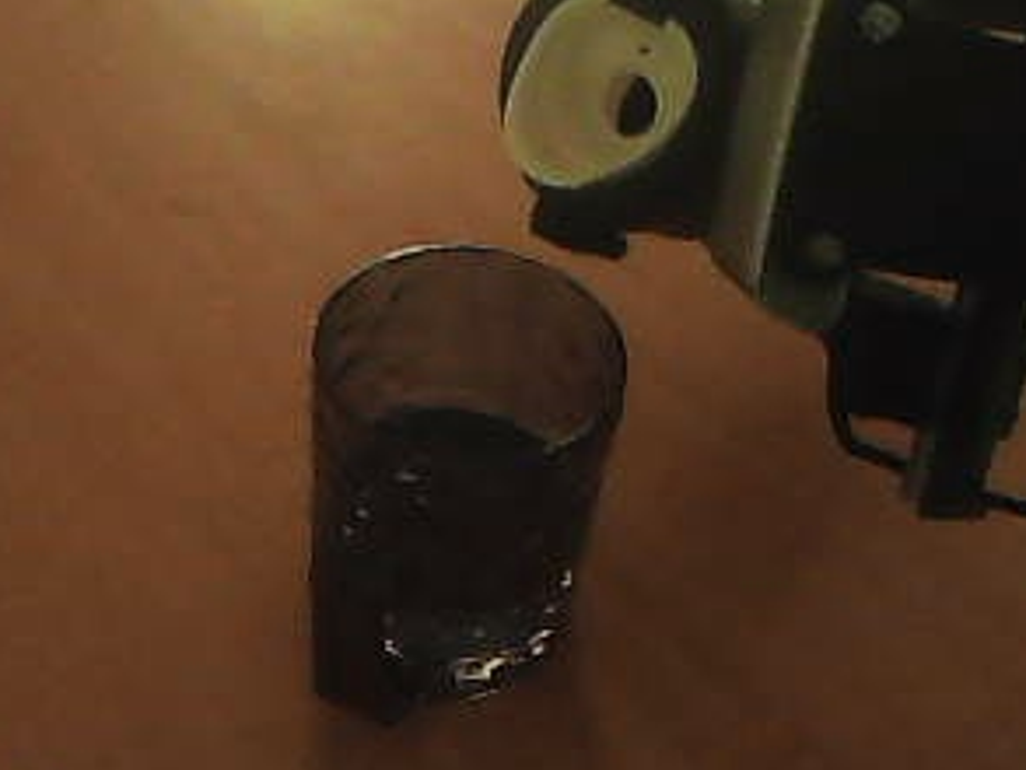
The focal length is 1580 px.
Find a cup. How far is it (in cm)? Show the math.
Pixel: (463, 358)
Edge pixels: (469, 246), (469, 694)
Size in pixels = 694 - 246 = 448 px
Actual size ~ 11.9 cm
Distance from the camera = focal length * actual size / size in pixels = 1580 * 11.9 / 448 = 42.0 cm
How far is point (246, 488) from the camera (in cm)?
48.0
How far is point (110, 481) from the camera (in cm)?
47.8
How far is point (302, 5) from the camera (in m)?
0.680
